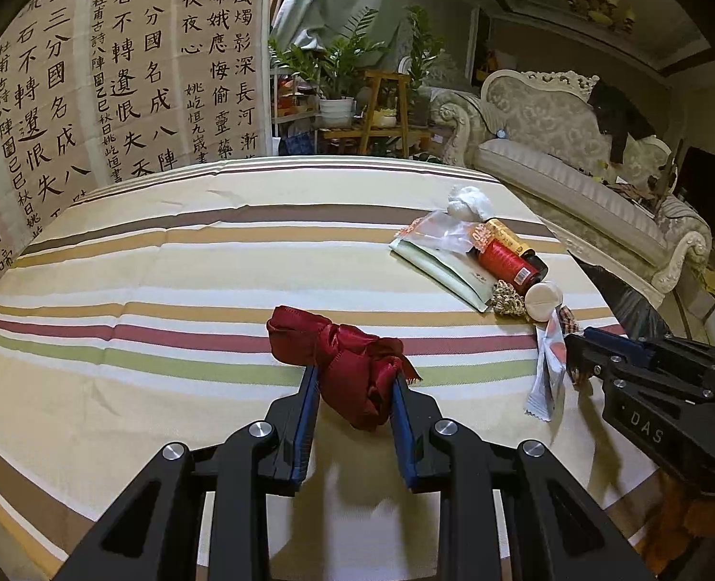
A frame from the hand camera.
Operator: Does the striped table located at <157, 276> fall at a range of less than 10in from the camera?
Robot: yes
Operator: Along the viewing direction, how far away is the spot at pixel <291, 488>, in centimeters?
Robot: ~6.0cm
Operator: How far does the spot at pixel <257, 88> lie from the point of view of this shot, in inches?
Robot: ~32.3in
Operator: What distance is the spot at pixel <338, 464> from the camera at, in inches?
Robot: ~4.4in
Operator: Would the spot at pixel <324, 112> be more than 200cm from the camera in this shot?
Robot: no
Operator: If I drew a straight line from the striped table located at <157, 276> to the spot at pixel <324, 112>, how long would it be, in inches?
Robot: ~46.0in
